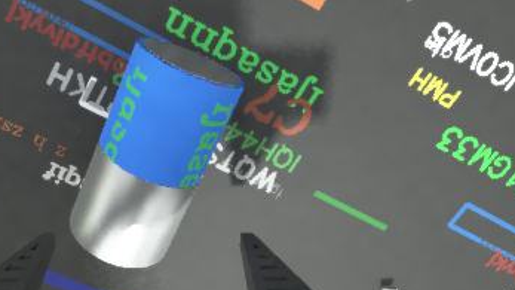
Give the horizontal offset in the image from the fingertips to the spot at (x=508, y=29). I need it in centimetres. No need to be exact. It comes to 12 cm right.
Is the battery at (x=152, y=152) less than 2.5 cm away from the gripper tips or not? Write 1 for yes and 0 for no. 0
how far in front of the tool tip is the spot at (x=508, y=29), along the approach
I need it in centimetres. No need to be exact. 2 cm in the pointing direction.
